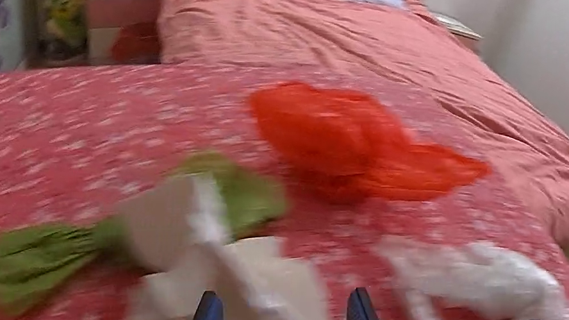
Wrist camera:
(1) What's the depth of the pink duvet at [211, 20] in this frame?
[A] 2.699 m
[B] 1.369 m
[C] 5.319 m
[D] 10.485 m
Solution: B
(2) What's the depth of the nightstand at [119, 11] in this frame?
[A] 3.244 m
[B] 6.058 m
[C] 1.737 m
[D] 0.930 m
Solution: C
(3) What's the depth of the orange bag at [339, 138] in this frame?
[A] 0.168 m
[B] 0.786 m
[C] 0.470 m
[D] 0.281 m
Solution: D
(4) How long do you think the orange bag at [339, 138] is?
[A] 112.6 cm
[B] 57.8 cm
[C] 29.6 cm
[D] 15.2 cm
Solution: D
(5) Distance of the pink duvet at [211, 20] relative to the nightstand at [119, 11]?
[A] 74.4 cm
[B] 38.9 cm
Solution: A
